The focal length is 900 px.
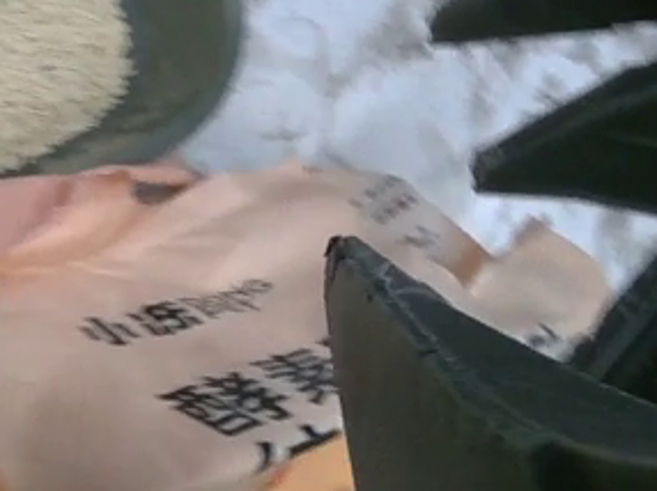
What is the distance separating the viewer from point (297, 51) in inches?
16.94

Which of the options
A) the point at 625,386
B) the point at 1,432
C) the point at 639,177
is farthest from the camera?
the point at 625,386

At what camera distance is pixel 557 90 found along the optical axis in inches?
21.81

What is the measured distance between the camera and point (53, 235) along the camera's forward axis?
0.23m

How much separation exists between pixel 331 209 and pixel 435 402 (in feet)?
0.68

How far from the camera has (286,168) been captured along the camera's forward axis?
31.5 cm

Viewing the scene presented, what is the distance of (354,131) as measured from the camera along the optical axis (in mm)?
449

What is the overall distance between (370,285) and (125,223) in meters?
0.15

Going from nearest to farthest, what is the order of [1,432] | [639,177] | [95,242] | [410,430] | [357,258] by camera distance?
1. [410,430]
2. [357,258]
3. [1,432]
4. [95,242]
5. [639,177]

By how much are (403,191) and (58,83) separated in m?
0.14

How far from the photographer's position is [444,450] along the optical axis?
0.09 metres

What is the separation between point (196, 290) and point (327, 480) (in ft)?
0.22

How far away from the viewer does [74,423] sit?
6.75 inches

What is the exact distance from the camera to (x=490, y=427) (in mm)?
80

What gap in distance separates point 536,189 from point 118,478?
0.15 meters

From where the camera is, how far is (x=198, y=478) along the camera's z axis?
16.6 cm

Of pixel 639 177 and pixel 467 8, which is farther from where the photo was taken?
pixel 467 8

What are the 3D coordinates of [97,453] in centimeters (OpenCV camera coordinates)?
(-4.3, 3.8, 16.6)

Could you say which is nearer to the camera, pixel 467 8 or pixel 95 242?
pixel 95 242

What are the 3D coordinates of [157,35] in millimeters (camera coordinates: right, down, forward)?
(-70, -86, 357)

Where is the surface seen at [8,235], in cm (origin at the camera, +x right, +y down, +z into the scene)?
(-8.0, -0.2, 21.8)

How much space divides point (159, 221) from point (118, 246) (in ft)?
0.06
